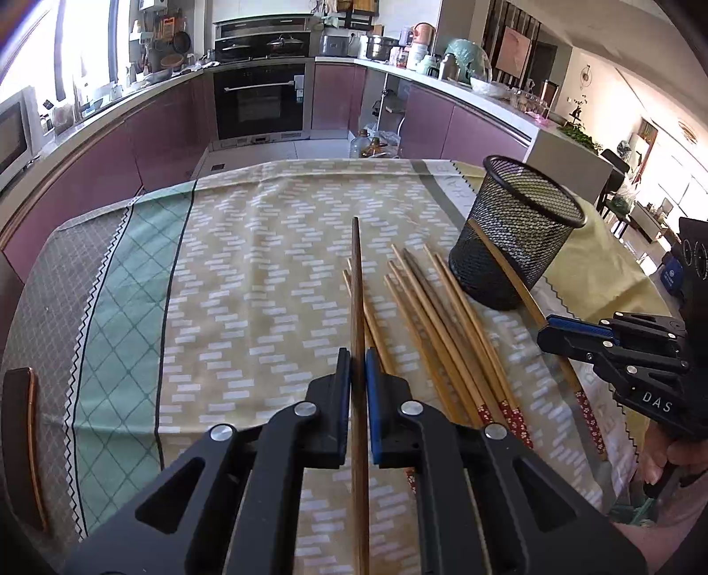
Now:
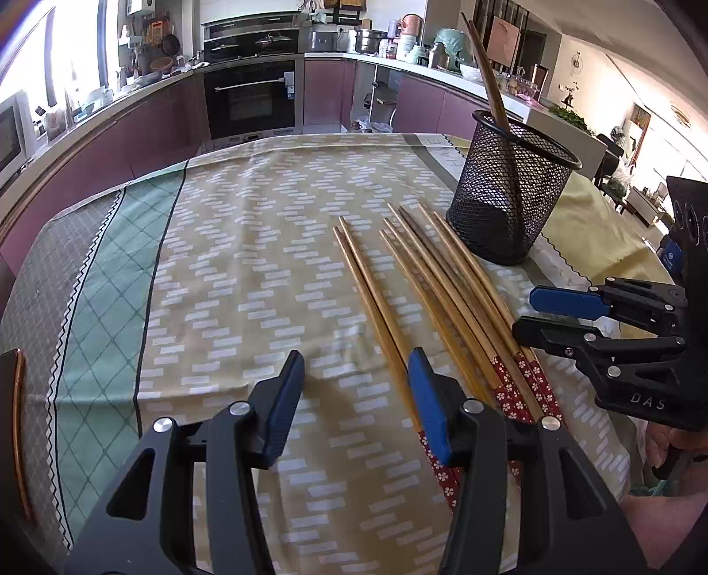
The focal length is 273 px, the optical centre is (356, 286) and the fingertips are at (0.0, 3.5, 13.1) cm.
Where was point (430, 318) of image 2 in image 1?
[426, 366]
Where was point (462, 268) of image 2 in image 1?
[460, 316]
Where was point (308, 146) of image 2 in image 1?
[316, 172]
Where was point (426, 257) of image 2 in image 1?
[426, 305]
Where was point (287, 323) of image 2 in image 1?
[296, 369]
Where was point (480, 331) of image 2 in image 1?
[470, 379]
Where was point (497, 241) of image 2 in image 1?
[496, 286]
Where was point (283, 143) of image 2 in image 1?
[291, 169]
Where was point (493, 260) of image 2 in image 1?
[491, 306]
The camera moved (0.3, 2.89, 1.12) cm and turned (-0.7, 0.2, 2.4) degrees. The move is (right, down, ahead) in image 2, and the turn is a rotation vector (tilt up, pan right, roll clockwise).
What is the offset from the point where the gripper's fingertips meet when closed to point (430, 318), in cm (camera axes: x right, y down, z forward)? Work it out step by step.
In image 1: (426, 366)
Lens distortion: too large to triangulate
Depth ≈ 15.2 cm
Right of the camera ≈ 4.3 cm
Down from the camera ≈ 1.8 cm
From the fingertips = (right, down, depth) - fingertips = (4.3, 1.8, 15.2) - (0.0, 3.5, 13.1) = (4.3, -1.7, 2.1) cm
Would the fingertips close on that exact spot? no
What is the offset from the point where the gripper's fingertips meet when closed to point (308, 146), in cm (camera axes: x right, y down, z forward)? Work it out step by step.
In image 1: (316, 172)
Lens distortion: too large to triangulate
Depth ≈ 27.8 cm
Right of the camera ≈ -5.5 cm
Down from the camera ≈ -16.0 cm
From the fingertips = (right, down, depth) - fingertips = (-5.5, -16.0, 27.8) - (0.0, 3.5, 13.1) = (-5.5, -19.5, 14.7) cm
Would the fingertips close on that exact spot? no
